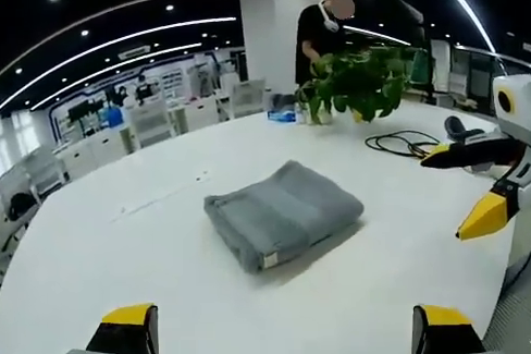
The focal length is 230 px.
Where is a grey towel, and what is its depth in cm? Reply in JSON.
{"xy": [270, 221], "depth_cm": 30.0}
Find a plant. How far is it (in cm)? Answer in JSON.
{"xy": [366, 83], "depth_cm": 61.7}
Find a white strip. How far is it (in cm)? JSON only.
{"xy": [197, 45], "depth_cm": 448.1}
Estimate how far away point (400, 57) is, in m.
0.61
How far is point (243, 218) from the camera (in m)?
0.31
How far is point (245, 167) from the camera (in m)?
0.57
